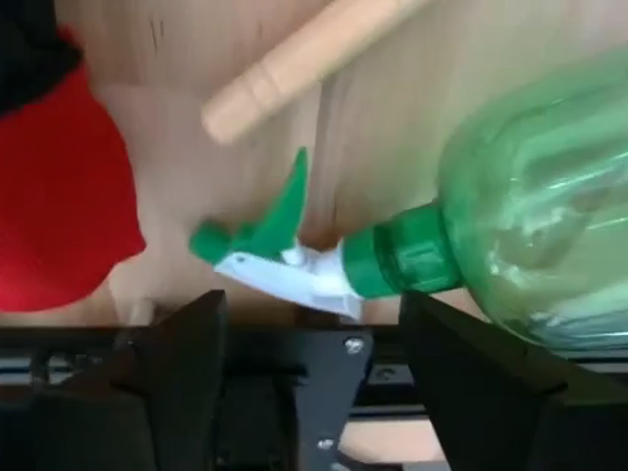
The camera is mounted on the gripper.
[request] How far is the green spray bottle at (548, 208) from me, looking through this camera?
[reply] 12 cm
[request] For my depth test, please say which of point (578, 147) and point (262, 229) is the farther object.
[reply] Point (262, 229)
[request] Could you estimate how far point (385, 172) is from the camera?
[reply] 18 cm
